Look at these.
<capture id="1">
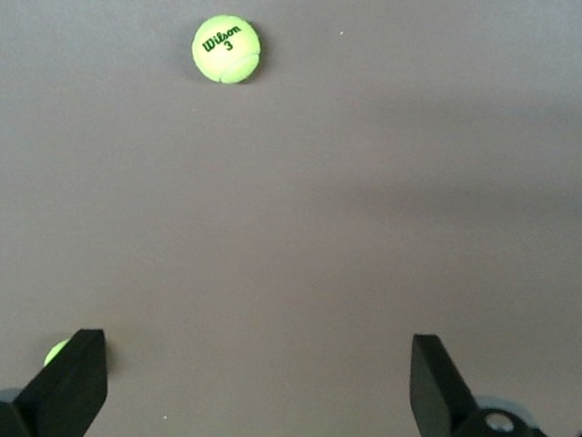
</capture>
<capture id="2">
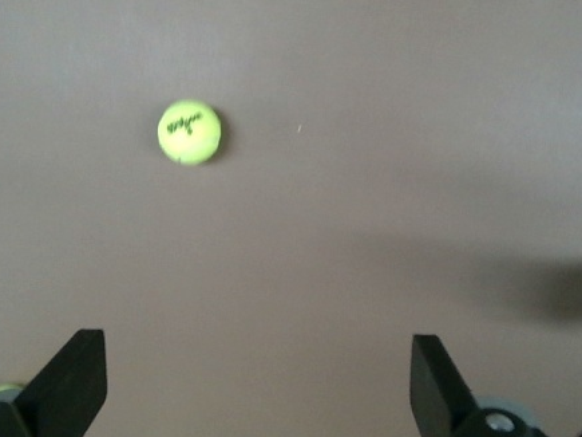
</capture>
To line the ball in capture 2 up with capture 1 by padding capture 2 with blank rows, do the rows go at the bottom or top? Bottom
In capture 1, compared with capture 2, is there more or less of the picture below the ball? More
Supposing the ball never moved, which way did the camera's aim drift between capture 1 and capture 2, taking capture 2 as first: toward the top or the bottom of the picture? The bottom
